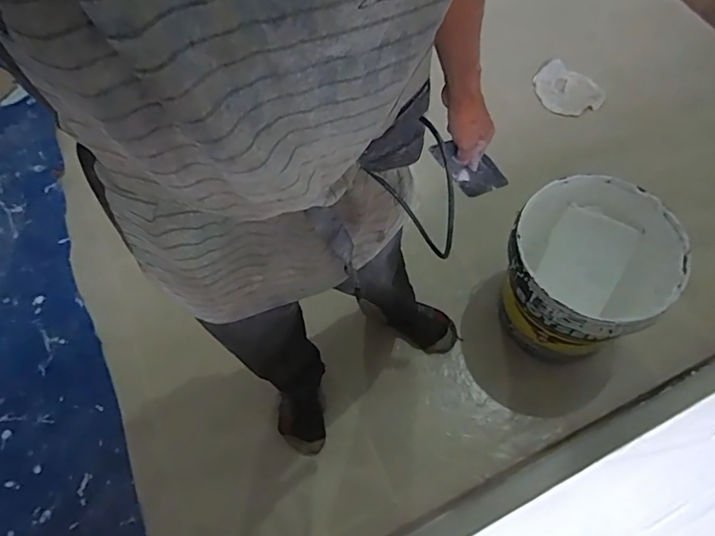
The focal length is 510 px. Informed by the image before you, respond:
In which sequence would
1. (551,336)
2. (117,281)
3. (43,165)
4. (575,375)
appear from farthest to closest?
(43,165) → (117,281) → (575,375) → (551,336)

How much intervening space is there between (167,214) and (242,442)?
31.47 inches

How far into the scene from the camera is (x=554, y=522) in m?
0.313

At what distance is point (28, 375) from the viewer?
1236 mm

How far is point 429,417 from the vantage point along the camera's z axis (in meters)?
1.133

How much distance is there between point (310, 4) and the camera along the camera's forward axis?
23.3 cm

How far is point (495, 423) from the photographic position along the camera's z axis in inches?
43.84

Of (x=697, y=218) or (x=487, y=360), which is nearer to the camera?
(x=487, y=360)

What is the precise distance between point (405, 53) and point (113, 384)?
1.164 m

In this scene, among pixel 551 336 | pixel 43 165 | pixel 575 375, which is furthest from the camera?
pixel 43 165

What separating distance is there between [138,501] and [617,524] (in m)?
1.029

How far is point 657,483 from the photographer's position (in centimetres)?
31.6

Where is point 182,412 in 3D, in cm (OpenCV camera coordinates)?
(-39.0, 32.1, 116.3)

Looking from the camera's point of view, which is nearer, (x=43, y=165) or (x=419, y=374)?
(x=419, y=374)

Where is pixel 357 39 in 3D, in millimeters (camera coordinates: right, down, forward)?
(0, -117, 262)

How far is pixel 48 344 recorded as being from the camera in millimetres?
1268

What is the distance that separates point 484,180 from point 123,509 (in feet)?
3.209

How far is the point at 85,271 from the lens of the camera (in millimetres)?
1348

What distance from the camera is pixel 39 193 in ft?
4.880

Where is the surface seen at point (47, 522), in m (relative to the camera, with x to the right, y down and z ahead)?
(-0.637, 0.524, 1.084)

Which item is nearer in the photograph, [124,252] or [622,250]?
[622,250]

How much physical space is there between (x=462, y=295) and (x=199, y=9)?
3.614 feet

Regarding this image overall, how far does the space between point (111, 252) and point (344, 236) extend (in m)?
1.090
